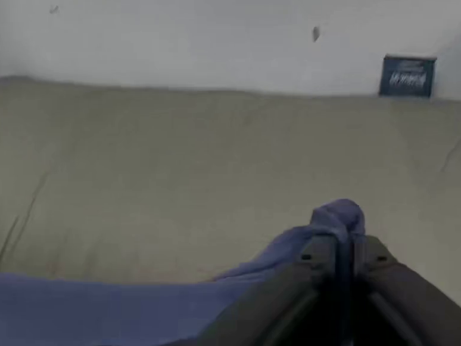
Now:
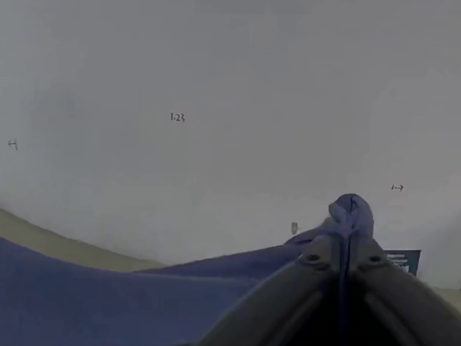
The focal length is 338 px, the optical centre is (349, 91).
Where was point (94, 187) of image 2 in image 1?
[137, 23]
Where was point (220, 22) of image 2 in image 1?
out of view
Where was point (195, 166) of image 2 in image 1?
out of view
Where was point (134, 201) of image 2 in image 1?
[174, 27]
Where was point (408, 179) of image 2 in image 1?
out of view
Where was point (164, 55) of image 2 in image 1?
out of view
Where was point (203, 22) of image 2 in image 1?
out of view
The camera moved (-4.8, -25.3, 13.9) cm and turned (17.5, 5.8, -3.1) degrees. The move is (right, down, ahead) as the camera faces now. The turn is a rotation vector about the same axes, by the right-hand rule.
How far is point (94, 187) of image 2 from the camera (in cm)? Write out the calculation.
In image 1: (137, 23)
Lens distortion: too large to triangulate
Depth by eye ≈ 77.7 cm
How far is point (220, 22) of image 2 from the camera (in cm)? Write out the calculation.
In image 1: out of view, so can't triangulate
Depth by eye ≈ 76.4 cm
